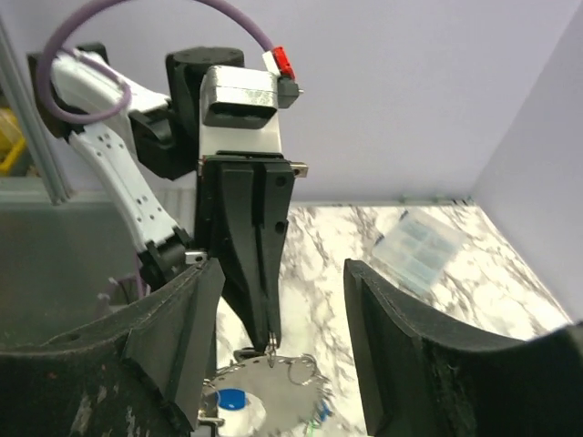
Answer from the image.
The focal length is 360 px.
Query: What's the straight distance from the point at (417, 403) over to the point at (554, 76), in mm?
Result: 939 millimeters
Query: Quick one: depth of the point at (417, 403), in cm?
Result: 6.1 centimeters
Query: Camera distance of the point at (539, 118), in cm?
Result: 79.2 centimeters
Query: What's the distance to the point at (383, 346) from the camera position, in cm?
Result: 8.2 centimeters
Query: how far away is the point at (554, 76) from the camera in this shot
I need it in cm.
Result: 75.3 centimeters
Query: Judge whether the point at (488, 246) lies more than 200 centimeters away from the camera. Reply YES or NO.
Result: NO
